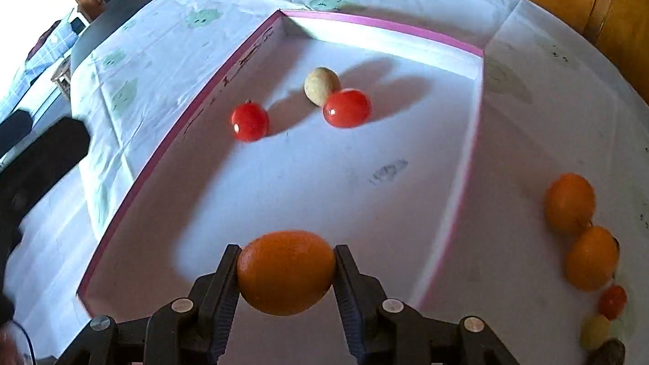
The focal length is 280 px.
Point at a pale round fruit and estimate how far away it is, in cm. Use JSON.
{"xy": [321, 85], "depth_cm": 18.2}
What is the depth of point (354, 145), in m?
0.179
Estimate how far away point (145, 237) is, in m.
0.188
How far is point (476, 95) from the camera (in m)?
0.153
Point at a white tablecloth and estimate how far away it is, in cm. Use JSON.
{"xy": [146, 59], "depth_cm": 32.2}
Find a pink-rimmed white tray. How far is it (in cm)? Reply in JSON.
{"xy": [473, 132], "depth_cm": 13.3}
